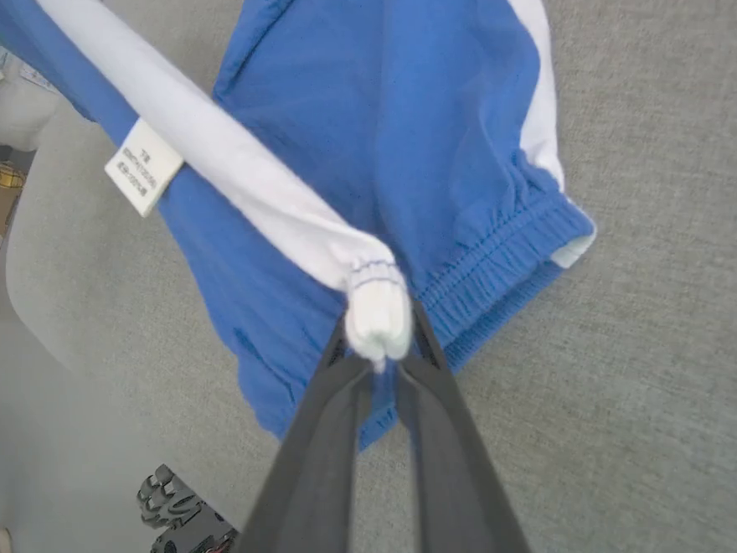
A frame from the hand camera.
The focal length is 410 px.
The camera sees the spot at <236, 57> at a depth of 9.7 inches.
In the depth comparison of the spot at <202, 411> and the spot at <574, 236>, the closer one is the spot at <574, 236>.
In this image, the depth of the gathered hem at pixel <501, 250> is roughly 4.9 inches.
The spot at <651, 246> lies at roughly 5.4 inches from the camera.
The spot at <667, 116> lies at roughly 5.5 inches from the camera.
